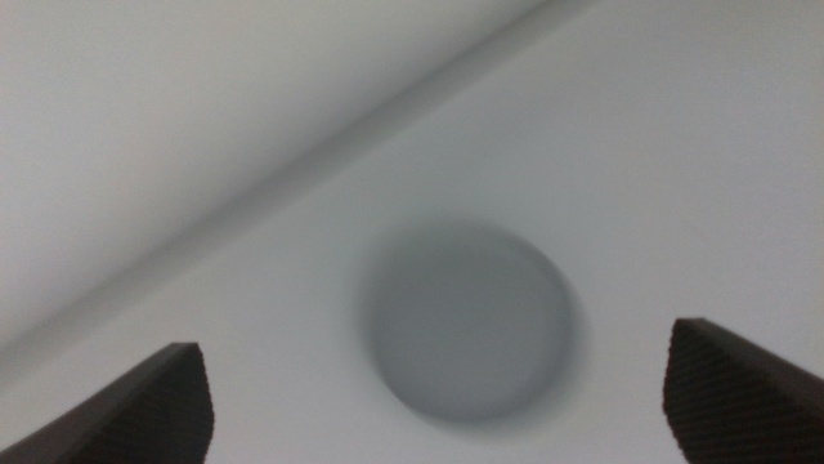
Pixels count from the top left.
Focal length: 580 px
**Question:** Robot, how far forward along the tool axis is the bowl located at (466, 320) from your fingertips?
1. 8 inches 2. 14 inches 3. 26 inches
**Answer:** 2.

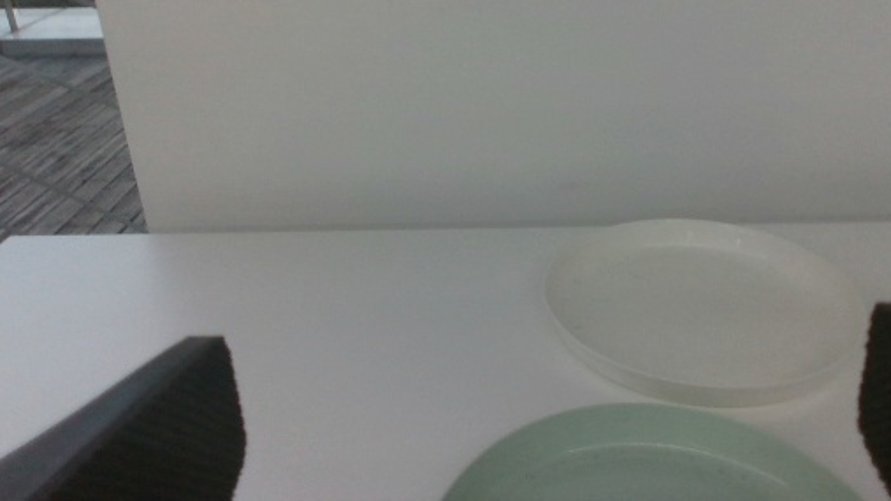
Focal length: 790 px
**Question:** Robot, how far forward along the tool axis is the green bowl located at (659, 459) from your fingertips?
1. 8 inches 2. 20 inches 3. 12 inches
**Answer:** 1.

